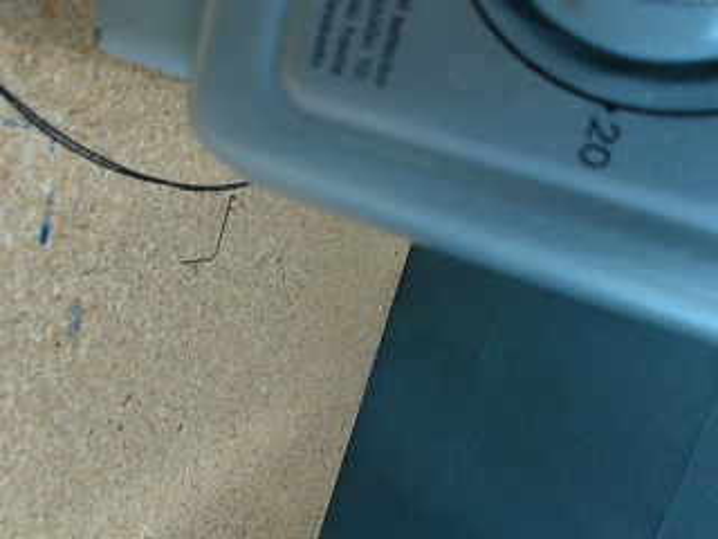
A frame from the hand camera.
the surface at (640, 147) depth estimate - 6.2 centimeters.
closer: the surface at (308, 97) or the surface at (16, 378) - The surface at (308, 97).
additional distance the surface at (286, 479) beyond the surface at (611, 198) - 31.4 centimeters.
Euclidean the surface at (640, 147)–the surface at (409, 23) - 2.4 centimeters.
